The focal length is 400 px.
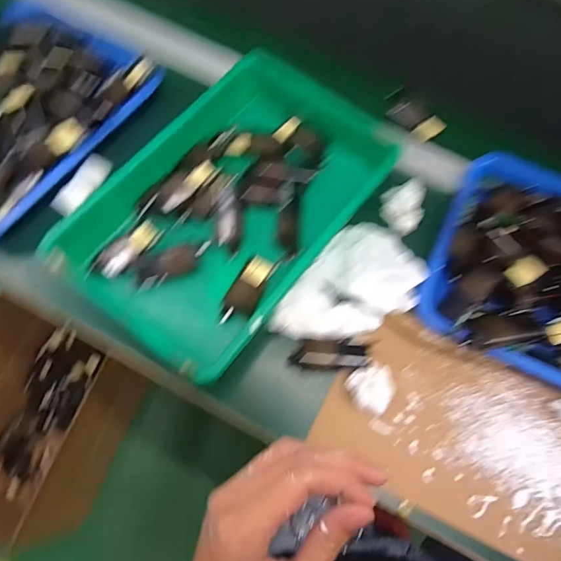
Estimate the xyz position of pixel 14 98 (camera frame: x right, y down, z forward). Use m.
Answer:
(-0.341, -0.231, 0.542)

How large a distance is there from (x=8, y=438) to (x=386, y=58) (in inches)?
61.57

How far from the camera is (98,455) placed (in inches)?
40.77

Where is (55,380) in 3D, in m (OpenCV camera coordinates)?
(-0.637, 0.288, 1.138)

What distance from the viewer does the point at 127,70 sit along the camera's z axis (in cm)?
58.4

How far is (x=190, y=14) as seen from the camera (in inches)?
55.66

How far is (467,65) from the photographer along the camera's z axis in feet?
3.539

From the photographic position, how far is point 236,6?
4.654ft

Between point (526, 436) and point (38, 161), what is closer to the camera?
point (526, 436)

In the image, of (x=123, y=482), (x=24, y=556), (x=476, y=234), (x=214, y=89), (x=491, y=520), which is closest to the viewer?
(x=491, y=520)

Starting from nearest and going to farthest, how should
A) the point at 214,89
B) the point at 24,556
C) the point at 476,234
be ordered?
1. the point at 476,234
2. the point at 214,89
3. the point at 24,556

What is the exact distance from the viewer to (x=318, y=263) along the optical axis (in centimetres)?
49.1

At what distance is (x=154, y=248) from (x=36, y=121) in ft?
0.754

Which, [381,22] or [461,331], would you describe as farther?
[381,22]

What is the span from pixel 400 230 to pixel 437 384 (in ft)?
0.654

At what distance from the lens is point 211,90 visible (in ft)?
1.743

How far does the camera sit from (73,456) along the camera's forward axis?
925mm

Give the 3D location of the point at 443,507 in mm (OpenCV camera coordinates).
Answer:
(169, 237, 396)

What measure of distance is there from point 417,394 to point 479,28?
1017 mm

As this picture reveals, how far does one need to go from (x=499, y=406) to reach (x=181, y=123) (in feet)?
1.673

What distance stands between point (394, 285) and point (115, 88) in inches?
18.10

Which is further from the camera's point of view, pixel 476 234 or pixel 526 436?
pixel 476 234

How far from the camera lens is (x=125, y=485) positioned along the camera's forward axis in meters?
1.146
